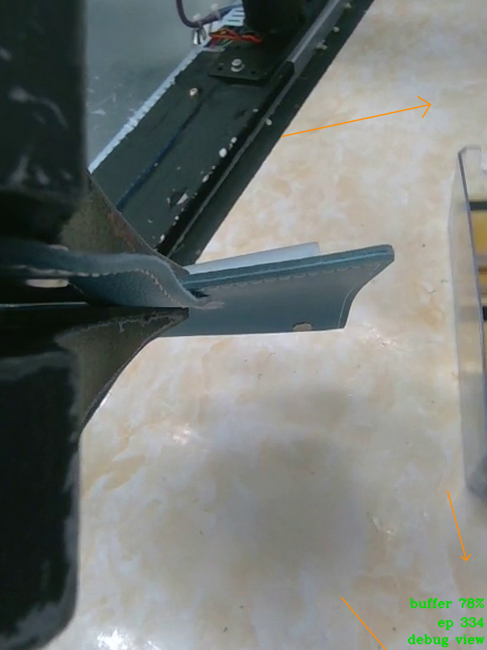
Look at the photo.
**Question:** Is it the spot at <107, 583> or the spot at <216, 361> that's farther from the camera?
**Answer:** The more distant is the spot at <216, 361>.

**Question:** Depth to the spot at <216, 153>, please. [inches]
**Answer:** It's about 17.4 in away.

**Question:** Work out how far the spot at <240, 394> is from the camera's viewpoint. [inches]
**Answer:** It's roughly 12.2 in from the lens.

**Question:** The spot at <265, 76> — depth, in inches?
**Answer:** 18.8 in, roughly.

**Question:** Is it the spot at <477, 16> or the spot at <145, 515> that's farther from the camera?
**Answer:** Probably the spot at <477, 16>.

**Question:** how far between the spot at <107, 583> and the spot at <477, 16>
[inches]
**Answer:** Straight line: 23.0 in.

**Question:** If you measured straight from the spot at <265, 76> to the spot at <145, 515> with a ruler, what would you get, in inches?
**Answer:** I'd say 16.5 in.

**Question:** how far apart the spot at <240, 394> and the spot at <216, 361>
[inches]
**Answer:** I'd say 1.2 in.

